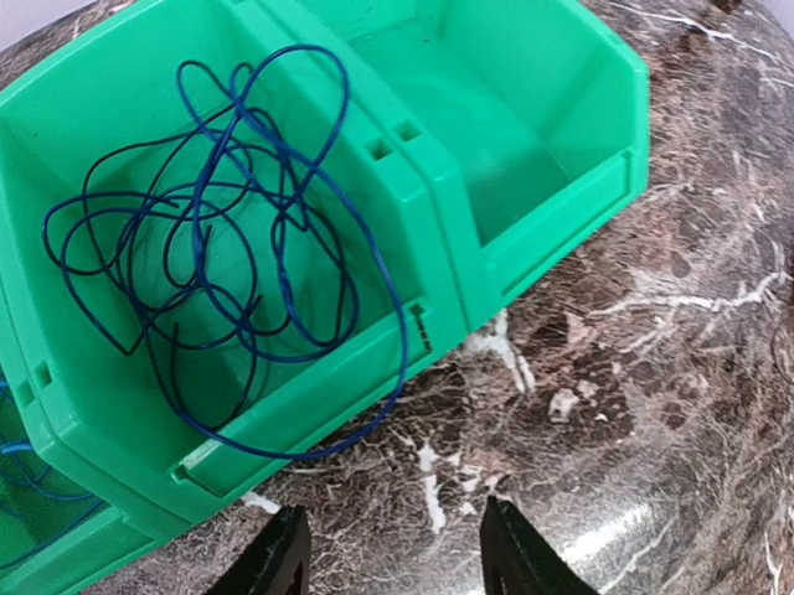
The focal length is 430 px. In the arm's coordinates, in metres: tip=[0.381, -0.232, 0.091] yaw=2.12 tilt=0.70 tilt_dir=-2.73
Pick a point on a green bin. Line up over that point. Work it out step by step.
Green bin: pixel (434, 211)
Going straight down, the gripper lands at: (375, 480)
Gap right in the picture ≈ 0.012 m
Gap up in the picture ≈ 0.082 m
Picture right, in the arm's axes = (cos(yaw), sin(yaw)) = (cos(2.12), sin(2.12)) = (-0.522, 0.853)
Picture up, in the arm's axes = (-sin(yaw), cos(yaw)) = (-0.853, -0.522)
Move = gap right · picture right + gap up · picture up = 0.012 · (-0.522, 0.853) + 0.082 · (-0.853, -0.522) = (-0.076, -0.033) m
Goal = tip + move = (0.381, -0.232) + (-0.076, -0.033) = (0.305, -0.265) m
Length of the move = √((-0.076)² + (-0.033)²) = 0.083 m
Lined up already (within 0.02 m)? 0.083 ≥ 0.02, so no
